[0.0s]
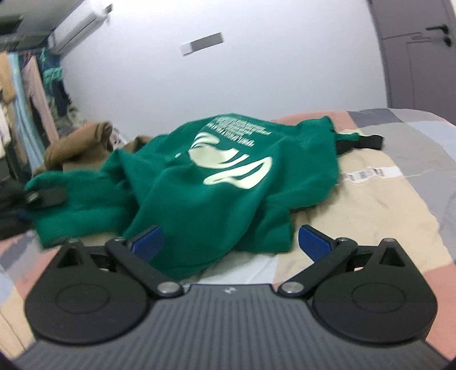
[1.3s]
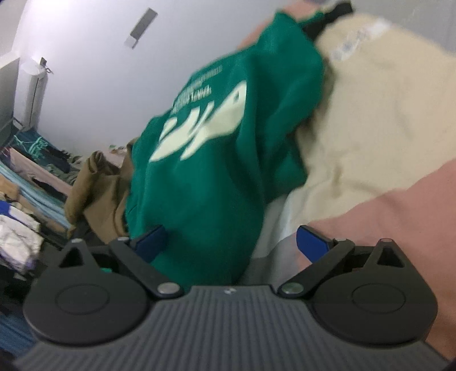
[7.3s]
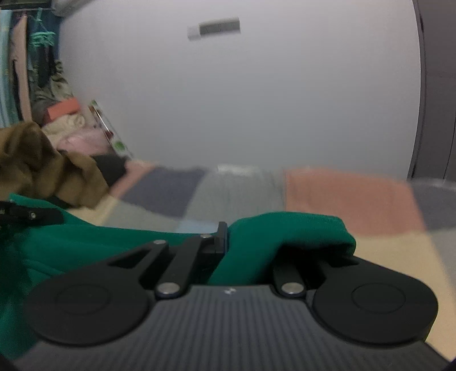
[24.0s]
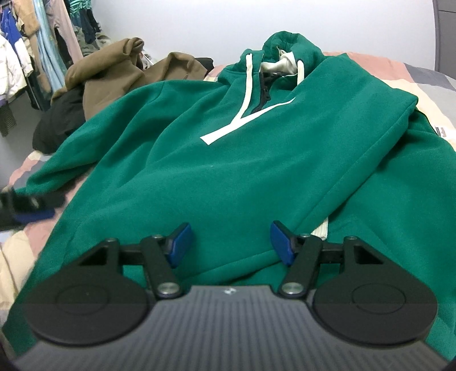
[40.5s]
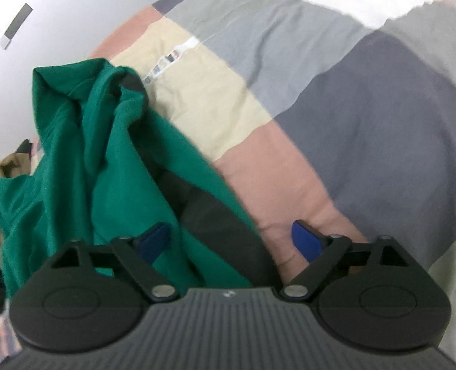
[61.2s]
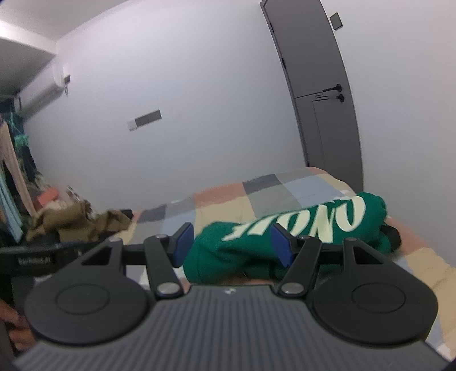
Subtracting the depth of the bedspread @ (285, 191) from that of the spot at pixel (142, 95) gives 96 centimeters.
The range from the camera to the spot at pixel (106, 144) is 171 centimeters.
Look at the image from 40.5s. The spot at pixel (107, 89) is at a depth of 24 centimeters.
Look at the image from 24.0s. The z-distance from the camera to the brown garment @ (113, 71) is 48 centimeters.
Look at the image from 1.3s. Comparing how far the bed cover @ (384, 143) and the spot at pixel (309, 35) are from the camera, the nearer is the bed cover @ (384, 143).
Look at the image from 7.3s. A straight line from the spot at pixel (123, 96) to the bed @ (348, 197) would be 162 centimeters long.
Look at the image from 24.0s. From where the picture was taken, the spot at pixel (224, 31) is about 134 centimeters away.
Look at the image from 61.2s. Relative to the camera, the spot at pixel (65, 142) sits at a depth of 164 centimeters.
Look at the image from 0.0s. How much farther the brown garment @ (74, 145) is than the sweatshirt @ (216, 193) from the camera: 26 centimeters.
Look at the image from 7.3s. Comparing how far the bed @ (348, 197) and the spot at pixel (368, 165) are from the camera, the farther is the spot at pixel (368, 165).
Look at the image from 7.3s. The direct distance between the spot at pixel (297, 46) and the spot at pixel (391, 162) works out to 98 centimeters.
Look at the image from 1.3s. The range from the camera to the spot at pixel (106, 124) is 170 centimeters.
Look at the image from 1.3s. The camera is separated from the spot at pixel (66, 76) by 131 centimeters.
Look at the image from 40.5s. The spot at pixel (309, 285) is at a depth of 6 centimeters.
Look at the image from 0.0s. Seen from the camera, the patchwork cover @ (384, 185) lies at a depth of 27 centimeters.
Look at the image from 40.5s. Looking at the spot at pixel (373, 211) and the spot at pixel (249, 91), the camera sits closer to the spot at pixel (373, 211).
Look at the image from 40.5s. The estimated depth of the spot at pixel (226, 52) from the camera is 24 centimeters.
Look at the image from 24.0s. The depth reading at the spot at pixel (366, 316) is 4 centimeters.
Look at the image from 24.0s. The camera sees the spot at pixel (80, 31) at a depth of 106 centimeters.
